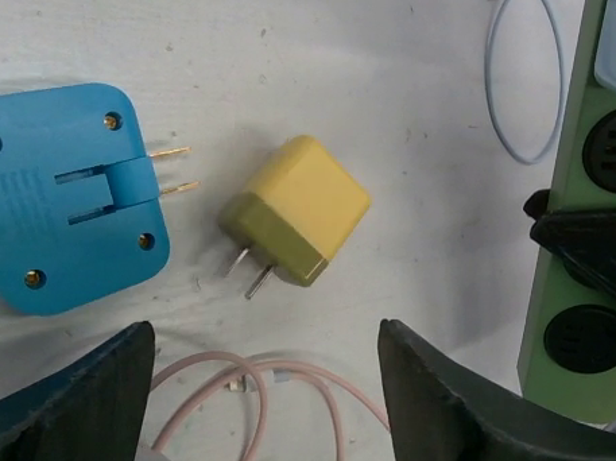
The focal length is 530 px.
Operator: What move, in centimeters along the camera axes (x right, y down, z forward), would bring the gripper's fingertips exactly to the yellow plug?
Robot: (0.8, -3.5, 5.0)
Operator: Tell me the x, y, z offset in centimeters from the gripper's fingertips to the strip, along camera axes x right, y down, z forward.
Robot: (13.3, -5.8, 6.2)
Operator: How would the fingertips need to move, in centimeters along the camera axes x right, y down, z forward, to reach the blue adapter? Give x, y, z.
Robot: (-6.5, -3.8, 0.3)
